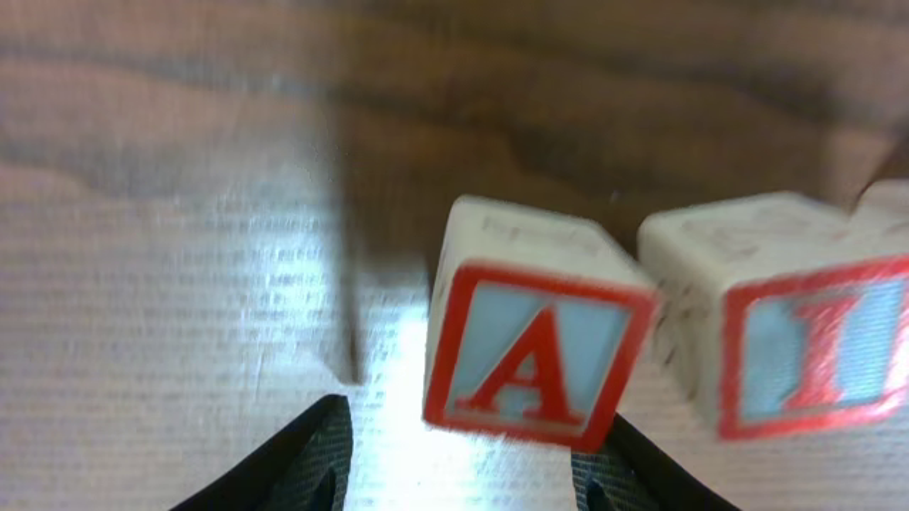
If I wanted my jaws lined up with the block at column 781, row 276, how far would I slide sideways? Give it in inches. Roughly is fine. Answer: right: 2 in
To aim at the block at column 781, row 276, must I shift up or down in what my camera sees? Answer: up
